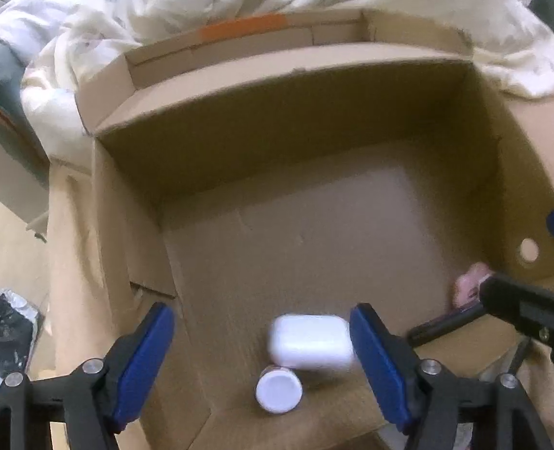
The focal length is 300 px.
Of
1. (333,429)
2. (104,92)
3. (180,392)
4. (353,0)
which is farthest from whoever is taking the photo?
(353,0)

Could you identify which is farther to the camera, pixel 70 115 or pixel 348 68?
pixel 70 115

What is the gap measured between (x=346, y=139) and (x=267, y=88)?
0.105m

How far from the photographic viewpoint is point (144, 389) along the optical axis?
7.8 centimetres

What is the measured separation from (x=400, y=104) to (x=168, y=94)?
0.174 metres

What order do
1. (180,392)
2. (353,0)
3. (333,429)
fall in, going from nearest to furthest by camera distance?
(333,429) < (180,392) < (353,0)

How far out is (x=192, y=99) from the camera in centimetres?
14.7

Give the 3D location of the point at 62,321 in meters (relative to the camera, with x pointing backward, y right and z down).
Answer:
(-0.227, -0.211, 0.096)

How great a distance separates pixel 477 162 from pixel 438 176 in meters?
0.045

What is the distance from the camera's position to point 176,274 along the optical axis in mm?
217

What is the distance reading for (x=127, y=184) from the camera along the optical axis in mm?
173

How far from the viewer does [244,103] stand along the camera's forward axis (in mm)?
162

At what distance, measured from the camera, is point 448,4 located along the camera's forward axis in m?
0.289

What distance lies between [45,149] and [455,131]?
391 millimetres

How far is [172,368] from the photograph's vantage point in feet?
0.496

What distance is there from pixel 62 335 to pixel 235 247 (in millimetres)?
199

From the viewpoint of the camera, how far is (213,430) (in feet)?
0.475

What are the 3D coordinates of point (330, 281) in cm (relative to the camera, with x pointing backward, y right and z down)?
(-21.7, 4.0, 4.2)

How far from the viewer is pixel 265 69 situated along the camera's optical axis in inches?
6.60

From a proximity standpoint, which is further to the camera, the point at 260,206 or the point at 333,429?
the point at 260,206

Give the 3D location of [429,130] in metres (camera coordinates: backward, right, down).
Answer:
(-0.259, 0.153, -0.093)

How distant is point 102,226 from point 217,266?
10.8cm

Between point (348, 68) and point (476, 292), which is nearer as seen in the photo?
point (348, 68)
